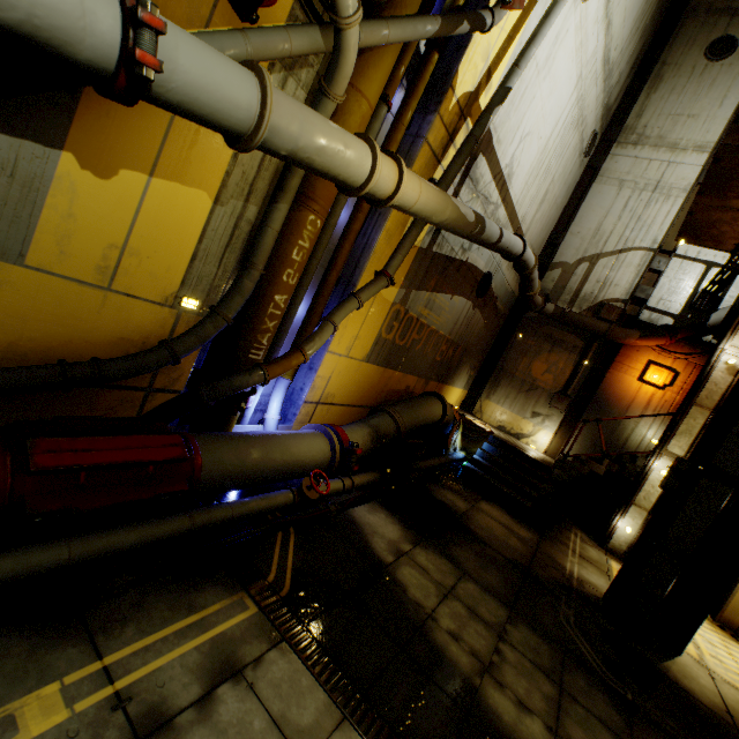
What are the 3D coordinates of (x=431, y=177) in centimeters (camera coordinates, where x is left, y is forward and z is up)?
(-115, 691, 359)

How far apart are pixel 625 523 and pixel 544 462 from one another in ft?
8.06

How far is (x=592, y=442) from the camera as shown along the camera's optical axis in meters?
12.6

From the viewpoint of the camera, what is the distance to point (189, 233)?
4.06m

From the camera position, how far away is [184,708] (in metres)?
2.45

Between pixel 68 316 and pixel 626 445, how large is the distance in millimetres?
14558

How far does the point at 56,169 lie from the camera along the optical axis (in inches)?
120

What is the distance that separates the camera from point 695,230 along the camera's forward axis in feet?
29.5

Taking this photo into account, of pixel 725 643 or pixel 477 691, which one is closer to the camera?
pixel 477 691

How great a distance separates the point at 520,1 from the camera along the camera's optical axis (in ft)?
12.9

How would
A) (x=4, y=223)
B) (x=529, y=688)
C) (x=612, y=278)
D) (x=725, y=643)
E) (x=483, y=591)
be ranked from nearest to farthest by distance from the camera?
(x=4, y=223) → (x=529, y=688) → (x=483, y=591) → (x=725, y=643) → (x=612, y=278)

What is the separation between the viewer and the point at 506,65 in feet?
23.5

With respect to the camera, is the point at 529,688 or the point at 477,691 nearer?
the point at 477,691

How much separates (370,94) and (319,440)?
4.88 metres

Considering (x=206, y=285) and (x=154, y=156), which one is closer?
(x=154, y=156)

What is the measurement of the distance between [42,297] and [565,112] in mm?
12592

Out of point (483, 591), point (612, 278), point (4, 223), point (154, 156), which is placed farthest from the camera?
point (612, 278)

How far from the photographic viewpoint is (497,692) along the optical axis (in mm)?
3768

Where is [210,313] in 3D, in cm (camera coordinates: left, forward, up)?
(193, 450, 68)

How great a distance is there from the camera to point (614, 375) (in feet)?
41.2

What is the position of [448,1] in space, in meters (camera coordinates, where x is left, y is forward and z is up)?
(-1.20, 5.61, 5.58)

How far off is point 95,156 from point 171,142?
69cm

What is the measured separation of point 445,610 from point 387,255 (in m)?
5.67
